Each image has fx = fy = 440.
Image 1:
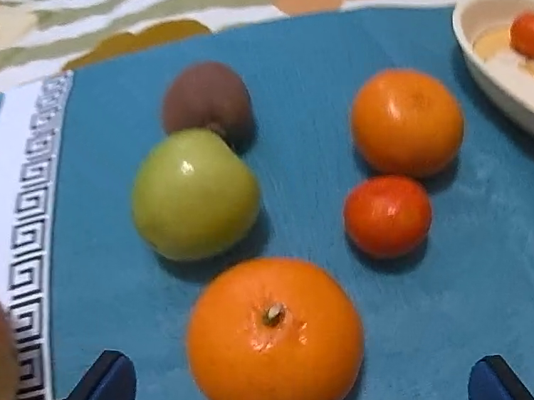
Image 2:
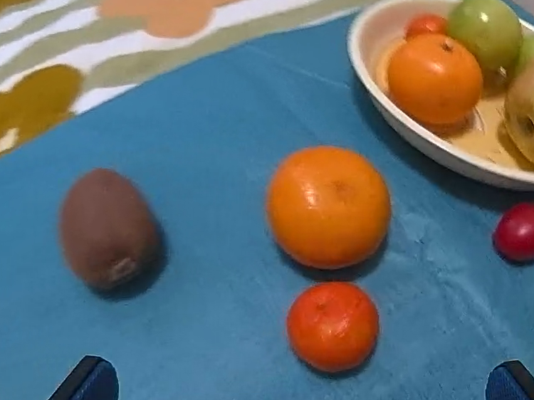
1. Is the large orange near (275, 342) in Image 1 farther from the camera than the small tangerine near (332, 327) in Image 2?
No.
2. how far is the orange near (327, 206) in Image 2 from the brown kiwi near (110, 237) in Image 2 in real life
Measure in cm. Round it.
10
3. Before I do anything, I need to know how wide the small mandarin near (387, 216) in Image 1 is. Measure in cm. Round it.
4
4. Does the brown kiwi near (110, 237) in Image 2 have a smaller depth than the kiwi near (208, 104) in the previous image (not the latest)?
Yes.
